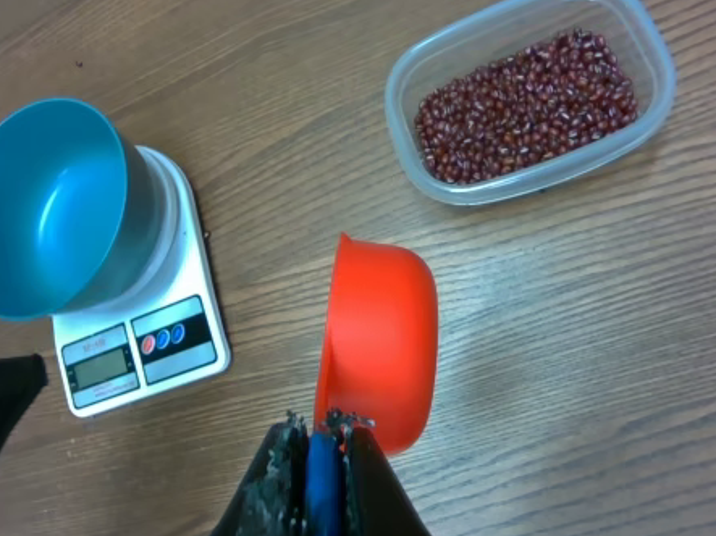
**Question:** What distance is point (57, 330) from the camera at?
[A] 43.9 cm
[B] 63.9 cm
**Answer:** [A]

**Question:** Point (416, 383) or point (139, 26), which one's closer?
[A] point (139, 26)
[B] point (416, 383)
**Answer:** [B]

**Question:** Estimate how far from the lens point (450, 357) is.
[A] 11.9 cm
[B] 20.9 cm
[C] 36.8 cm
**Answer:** [C]

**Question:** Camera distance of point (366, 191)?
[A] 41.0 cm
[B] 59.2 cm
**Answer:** [A]

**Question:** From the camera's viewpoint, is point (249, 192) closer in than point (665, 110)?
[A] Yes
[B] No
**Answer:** [B]

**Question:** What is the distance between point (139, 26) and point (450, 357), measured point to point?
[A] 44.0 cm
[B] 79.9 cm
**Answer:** [A]

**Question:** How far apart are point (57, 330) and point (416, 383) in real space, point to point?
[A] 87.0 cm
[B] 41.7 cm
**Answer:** [B]

